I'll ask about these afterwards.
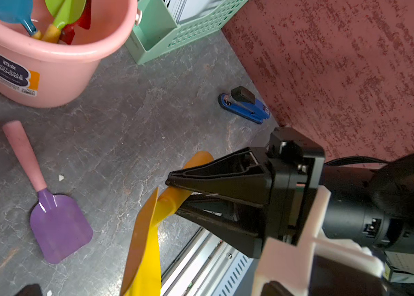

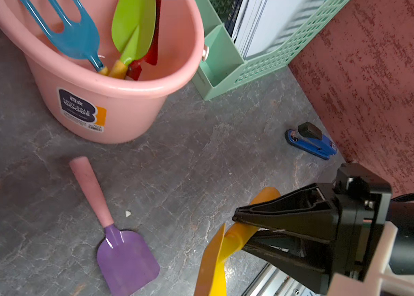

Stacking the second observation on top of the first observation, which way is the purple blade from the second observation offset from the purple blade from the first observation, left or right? right
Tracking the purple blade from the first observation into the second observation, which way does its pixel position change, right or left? right
